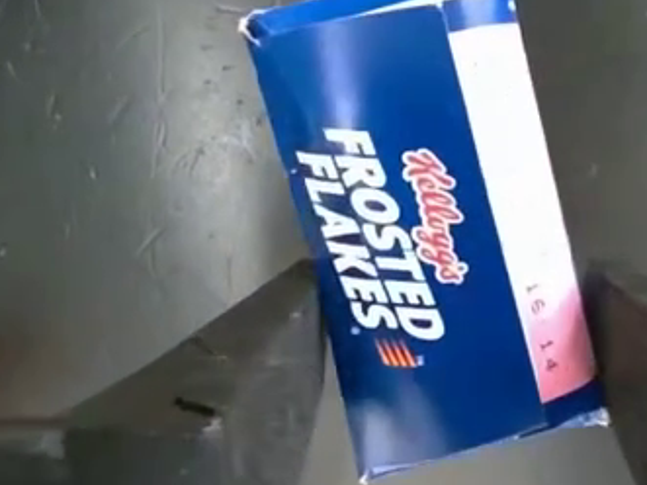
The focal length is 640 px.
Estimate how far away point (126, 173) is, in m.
0.208
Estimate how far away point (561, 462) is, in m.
0.225
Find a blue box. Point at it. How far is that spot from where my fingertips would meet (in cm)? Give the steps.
Where the fingertips would meet: pixel (473, 294), depth: about 10.9 cm
Blue box: pixel (389, 61), depth: about 8.5 cm
Ahead = object depth - fingertip depth = 8.5 - 10.9 = -2.4 cm
Right of the fingertips: about -1.3 cm
Down from the fingertips: about -3.5 cm
Total distance = sqrt(ahead^2 + right^2 + down^2) = sqrt((-2.4)^2 + (-1.3)^2 + (-3.5)^2) = 4.4 cm
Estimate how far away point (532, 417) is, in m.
0.093
